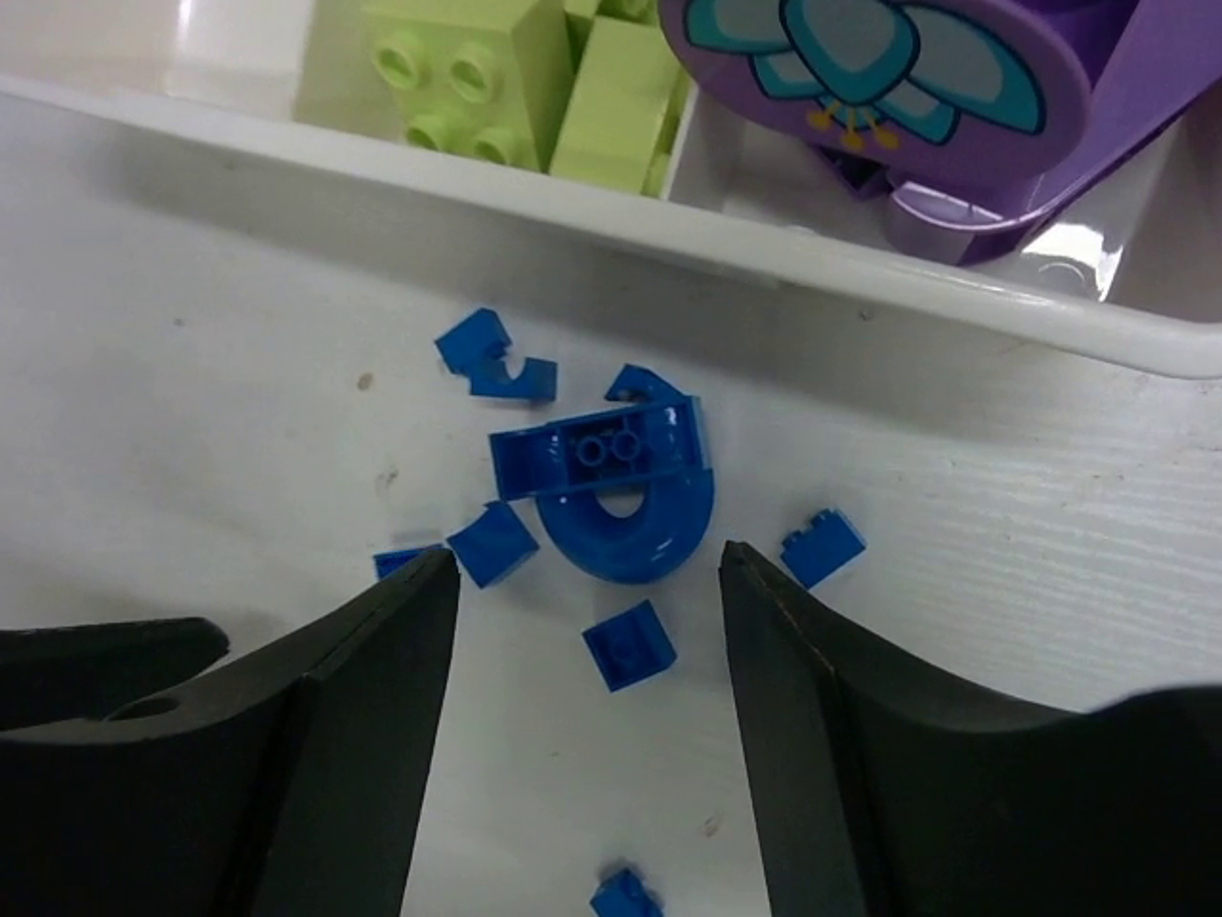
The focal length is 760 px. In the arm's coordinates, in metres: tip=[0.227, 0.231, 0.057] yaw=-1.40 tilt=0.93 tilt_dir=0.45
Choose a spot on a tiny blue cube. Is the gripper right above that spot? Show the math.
Tiny blue cube: at (631, 644)
Where the gripper would land: (628, 549)
Gap right in the picture ~ -0.001 m
Gap up in the picture ~ -0.023 m
Picture right, in the arm's axes = (cos(yaw), sin(yaw)) = (cos(-1.40), sin(-1.40)) = (0.170, -0.985)
Picture up, in the arm's axes = (-sin(yaw), cos(yaw)) = (0.985, 0.170)
Move = gap right * picture right + gap up * picture up = -0.001 * (0.170, -0.985) + (-0.023) * (0.985, 0.170) = (-0.023, -0.003) m
Target = tip + move = (0.227, 0.231) + (-0.023, -0.003) = (0.204, 0.228) m
Distance to move = sqrt((-0.023)**2 + (-0.003)**2) = 0.023 m
Lined up (within 0.02 m)? 0.023 >= 0.02, so no
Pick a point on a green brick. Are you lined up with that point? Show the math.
Green brick: at (478, 71)
Where the gripper would land: (628, 549)
Gap right in the picture ~ -0.009 m
Gap up in the picture ~ 0.087 m
Picture right, in the arm's axes = (cos(yaw), sin(yaw)) = (cos(-1.40), sin(-1.40)) = (0.170, -0.985)
Picture up, in the arm's axes = (-sin(yaw), cos(yaw)) = (0.985, 0.170)
Move = gap right * picture right + gap up * picture up = -0.009 * (0.170, -0.985) + 0.087 * (0.985, 0.170) = (0.084, 0.024) m
Target = tip + move = (0.227, 0.231) + (0.084, 0.024) = (0.311, 0.255) m
Distance to move = sqrt(0.084**2 + 0.024**2) = 0.087 m
Lined up (within 0.02 m)? 0.087 >= 0.02, so no
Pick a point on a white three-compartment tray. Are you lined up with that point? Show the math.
White three-compartment tray: at (264, 77)
Where the gripper would land: (628, 549)
Gap right in the picture ~ -0.105 m
Gap up in the picture ~ 0.127 m
Picture right, in the arm's axes = (cos(yaw), sin(yaw)) = (cos(-1.40), sin(-1.40)) = (0.170, -0.985)
Picture up, in the arm's axes = (-sin(yaw), cos(yaw)) = (0.985, 0.170)
Move = gap right * picture right + gap up * picture up = -0.105 * (0.170, -0.985) + 0.127 * (0.985, 0.170) = (0.107, 0.125) m
Target = tip + move = (0.227, 0.231) + (0.107, 0.125) = (0.334, 0.356) m
Distance to move = sqrt(0.107**2 + 0.125**2) = 0.165 m
Lined up (within 0.02 m)? 0.165 >= 0.02, so no
